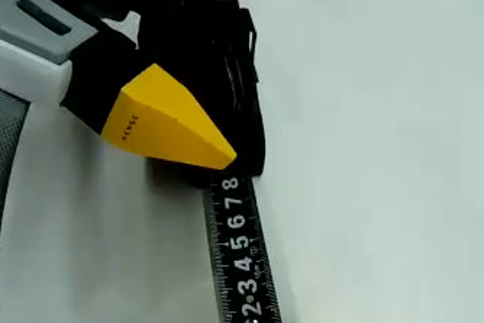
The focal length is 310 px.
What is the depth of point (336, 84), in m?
0.185
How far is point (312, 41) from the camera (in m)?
0.204
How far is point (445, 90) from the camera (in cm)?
17.7
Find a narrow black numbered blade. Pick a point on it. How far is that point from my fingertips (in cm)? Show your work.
Where the fingertips would meet: pixel (268, 321), depth ~ 12.5 cm
Narrow black numbered blade: pixel (248, 304), depth ~ 11.1 cm
Forward = object depth - fingertip depth = 11.1 - 12.5 = -1.4 cm
Right of the fingertips ~ -0.8 cm
Down from the fingertips ~ -1.4 cm
Total distance = sqrt(forward**2 + right**2 + down**2) = sqrt((-1.4)**2 + (-0.8)**2 + (-1.4)**2) = 2.1 cm
